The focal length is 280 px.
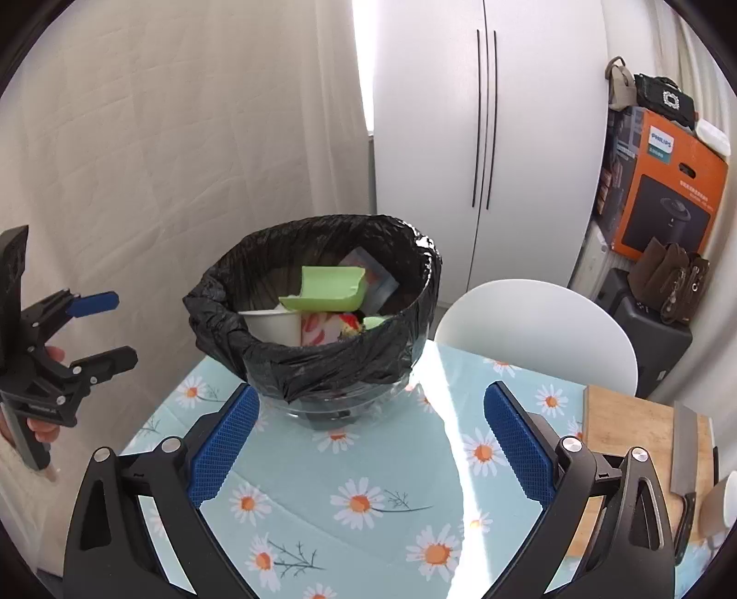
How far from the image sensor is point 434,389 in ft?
1.199

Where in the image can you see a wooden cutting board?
(622,429)

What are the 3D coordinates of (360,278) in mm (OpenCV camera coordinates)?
(-7, -31, 314)

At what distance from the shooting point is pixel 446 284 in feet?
4.736

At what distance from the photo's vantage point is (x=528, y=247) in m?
1.099

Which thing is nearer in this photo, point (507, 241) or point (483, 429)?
point (483, 429)

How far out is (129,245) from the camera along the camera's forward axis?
406 mm

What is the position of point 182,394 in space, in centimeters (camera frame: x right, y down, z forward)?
(-29.7, 14.1, 36.9)

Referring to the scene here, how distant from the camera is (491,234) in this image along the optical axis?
1.151 metres

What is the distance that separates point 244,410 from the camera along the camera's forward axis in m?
0.093

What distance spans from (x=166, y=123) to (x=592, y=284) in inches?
56.20

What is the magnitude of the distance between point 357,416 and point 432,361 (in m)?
0.137

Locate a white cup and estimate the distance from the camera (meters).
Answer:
(272,325), 0.309 meters

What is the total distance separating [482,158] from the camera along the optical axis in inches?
37.99

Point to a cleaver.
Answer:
(684,456)

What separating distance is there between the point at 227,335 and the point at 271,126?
69.1 centimetres

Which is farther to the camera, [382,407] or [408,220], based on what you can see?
[408,220]

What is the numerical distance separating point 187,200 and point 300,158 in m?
0.405

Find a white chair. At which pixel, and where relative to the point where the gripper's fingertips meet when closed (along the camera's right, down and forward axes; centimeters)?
(539, 327), offset (28.6, -0.1, 28.1)

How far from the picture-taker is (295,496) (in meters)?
0.264

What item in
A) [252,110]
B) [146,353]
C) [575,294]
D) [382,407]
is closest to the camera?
[382,407]
